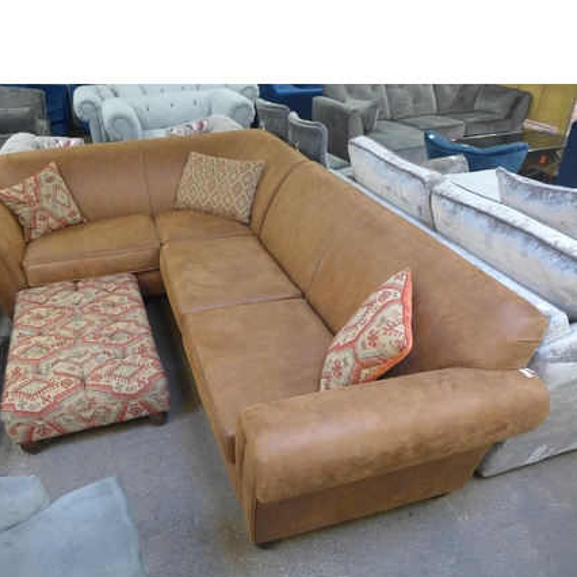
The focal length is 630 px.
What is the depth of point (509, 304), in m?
1.990
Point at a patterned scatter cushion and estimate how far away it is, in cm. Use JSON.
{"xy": [373, 336], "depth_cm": 199.7}
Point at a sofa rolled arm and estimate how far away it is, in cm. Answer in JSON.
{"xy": [379, 427], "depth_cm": 183.3}
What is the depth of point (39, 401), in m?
2.429
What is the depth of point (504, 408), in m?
1.904
